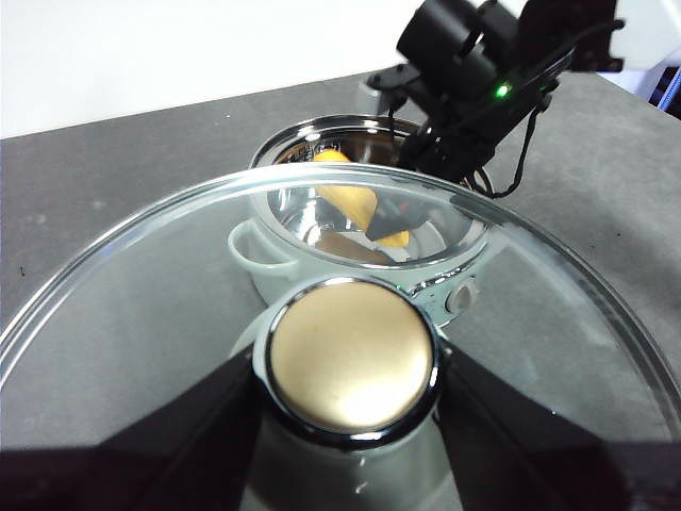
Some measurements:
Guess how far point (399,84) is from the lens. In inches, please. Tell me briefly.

The depth of point (399,84) is 15.8 inches.

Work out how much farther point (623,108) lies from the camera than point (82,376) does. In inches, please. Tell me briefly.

From the camera, point (623,108) is more distant than point (82,376) by 18.5 inches.

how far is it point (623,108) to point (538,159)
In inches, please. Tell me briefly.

The distance separating point (623,108) and point (538,159) is roughly 10.9 inches.

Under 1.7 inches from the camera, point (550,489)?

No.

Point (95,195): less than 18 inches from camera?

No.

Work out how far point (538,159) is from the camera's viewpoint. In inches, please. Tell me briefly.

The estimated depth of point (538,159) from the camera is 29.8 inches.

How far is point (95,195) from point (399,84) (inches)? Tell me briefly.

The direct distance between point (95,195) and point (399,84) works out to 17.2 inches.

